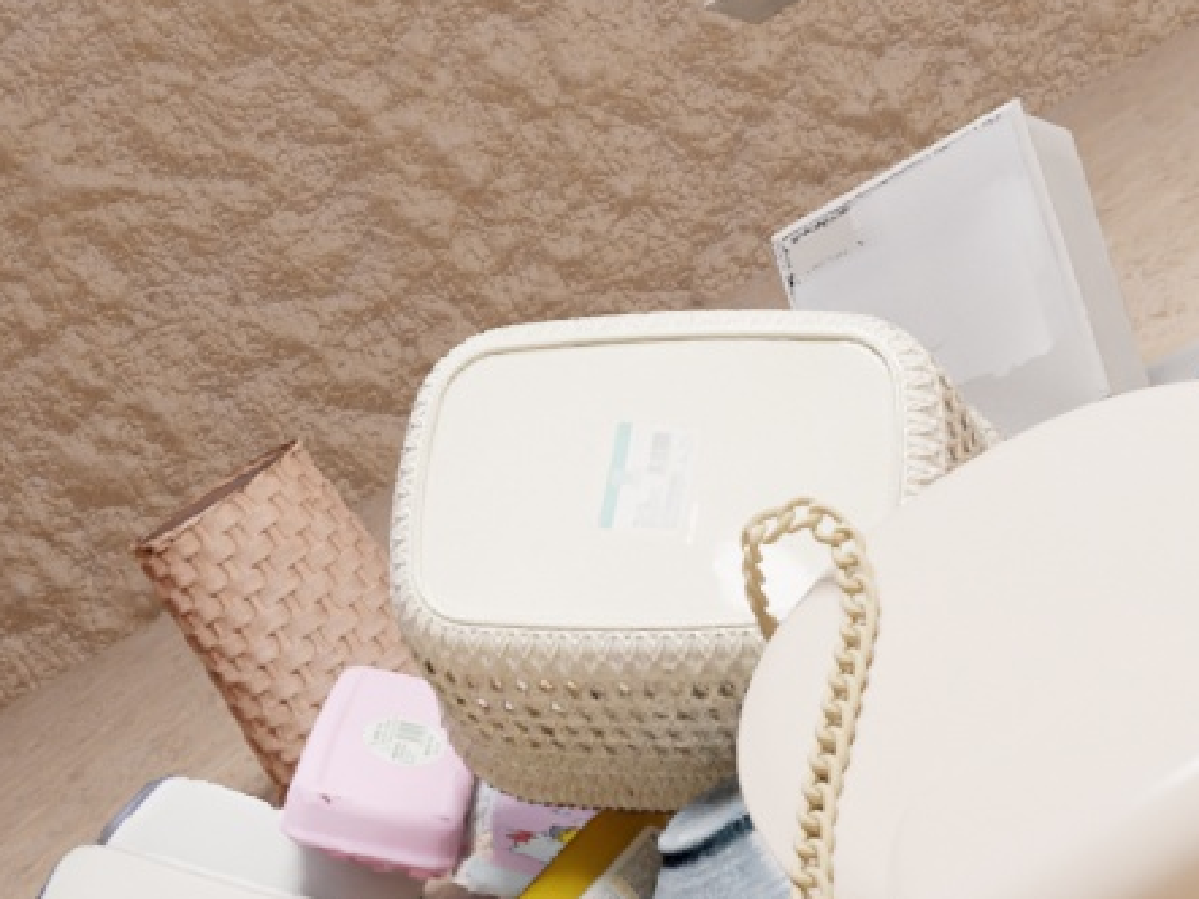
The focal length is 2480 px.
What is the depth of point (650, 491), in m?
0.880
